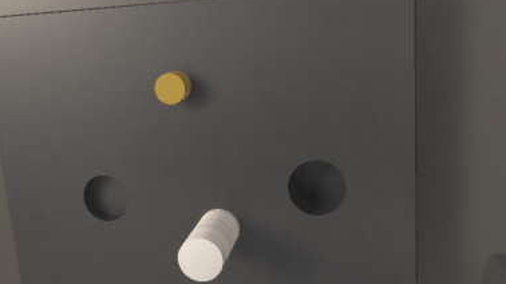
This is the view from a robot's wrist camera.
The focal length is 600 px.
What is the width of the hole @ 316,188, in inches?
0.7

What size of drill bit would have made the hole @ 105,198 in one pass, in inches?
0.6

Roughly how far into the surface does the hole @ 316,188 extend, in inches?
0.5

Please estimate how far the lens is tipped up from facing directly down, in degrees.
16

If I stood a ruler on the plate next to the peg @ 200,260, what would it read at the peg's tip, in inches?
1.0

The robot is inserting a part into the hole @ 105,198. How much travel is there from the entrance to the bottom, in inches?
0.2

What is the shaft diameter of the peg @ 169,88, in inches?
0.4

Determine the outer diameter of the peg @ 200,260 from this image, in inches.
0.5

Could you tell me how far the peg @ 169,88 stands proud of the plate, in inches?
0.3

